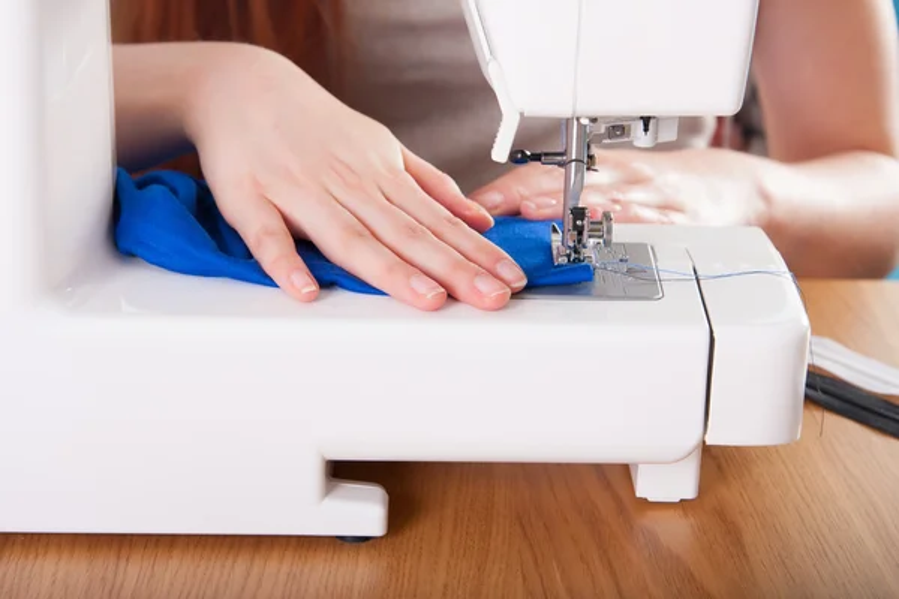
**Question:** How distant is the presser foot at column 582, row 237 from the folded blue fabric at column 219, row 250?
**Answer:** I'd say 6in.

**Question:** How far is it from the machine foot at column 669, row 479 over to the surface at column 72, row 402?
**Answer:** About 10in.

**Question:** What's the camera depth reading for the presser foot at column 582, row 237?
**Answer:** Approximately 31in.

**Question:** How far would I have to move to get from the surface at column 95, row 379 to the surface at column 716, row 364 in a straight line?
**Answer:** roughly 10in

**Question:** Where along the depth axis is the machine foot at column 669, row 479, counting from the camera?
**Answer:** About 31in from the camera.

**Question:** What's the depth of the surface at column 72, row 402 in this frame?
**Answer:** The camera is 29in from the surface at column 72, row 402.

